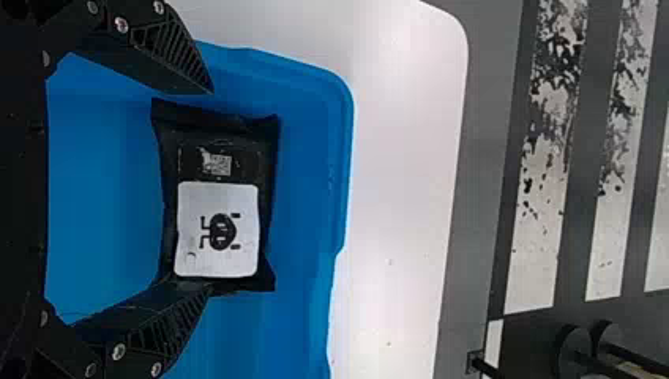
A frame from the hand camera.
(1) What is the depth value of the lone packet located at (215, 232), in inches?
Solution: 8.9 in
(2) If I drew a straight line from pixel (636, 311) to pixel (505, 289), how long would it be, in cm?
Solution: 141.4 cm
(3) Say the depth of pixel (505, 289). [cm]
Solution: 162.3 cm
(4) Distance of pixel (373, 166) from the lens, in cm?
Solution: 32.6 cm
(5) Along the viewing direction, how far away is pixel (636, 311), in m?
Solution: 2.272 m
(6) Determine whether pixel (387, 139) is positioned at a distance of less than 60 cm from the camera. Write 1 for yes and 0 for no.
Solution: 1
